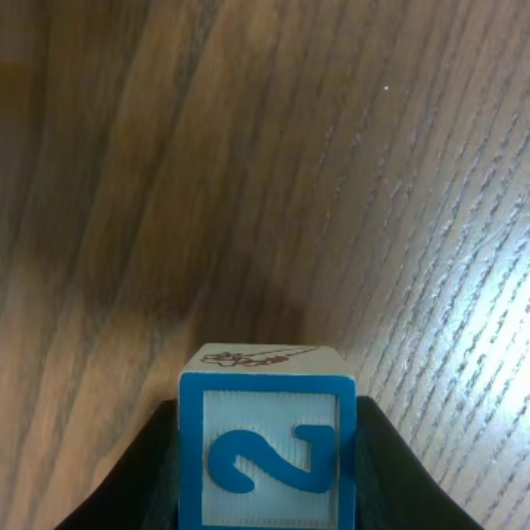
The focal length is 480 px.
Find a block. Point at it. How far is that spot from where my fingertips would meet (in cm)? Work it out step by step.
Where the fingertips would meet: at (258, 438), depth ≈ 9.5 cm
Block: at (265, 395), depth ≈ 7.8 cm
Ahead = object depth − fingertip depth = 7.8 − 9.5 = -1.7 cm
Right of the fingertips ≈ 0.1 cm
Down from the fingertips ≈ -1.3 cm
Total distance = √(ahead² + right² + down²) = √((-1.7)² + 0.1² + (-1.3)²) = 2.1 cm
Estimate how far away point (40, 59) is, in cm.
11.6
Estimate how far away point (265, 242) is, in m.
0.116
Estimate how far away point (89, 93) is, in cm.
11.5
